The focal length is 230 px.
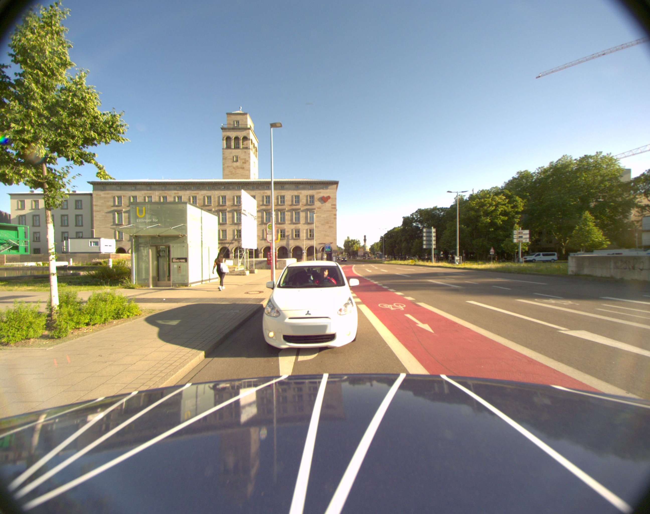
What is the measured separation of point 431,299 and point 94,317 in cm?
971

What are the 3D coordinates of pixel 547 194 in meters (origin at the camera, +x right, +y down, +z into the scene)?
(54.97, -16.05, 56.63)

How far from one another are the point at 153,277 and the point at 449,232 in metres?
58.2

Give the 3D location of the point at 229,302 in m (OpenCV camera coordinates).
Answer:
(-3.48, 1.52, 8.23)

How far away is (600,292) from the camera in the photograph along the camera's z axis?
8581 mm

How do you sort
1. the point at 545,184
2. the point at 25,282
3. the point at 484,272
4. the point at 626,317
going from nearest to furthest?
the point at 626,317 < the point at 25,282 < the point at 484,272 < the point at 545,184

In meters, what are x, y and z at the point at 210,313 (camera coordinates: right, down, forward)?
(-3.35, 1.55, 6.60)

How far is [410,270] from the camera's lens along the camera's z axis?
22855 millimetres

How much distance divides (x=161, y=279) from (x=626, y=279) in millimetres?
22213

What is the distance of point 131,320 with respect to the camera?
224 inches

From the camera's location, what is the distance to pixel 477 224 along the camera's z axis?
58.3m

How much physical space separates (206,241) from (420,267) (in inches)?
906

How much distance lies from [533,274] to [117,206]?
76.5 m

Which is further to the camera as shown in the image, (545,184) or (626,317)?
(545,184)

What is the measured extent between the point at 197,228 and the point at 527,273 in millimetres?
20337

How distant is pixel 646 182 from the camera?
159 feet

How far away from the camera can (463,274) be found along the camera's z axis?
1729 cm

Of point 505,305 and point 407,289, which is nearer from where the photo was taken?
point 505,305

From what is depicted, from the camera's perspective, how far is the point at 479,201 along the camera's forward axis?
56.2 meters

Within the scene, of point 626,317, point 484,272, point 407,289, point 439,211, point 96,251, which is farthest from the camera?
point 439,211

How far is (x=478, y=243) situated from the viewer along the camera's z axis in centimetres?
5103

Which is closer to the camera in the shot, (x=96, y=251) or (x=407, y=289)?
(x=407, y=289)

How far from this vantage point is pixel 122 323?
5482mm
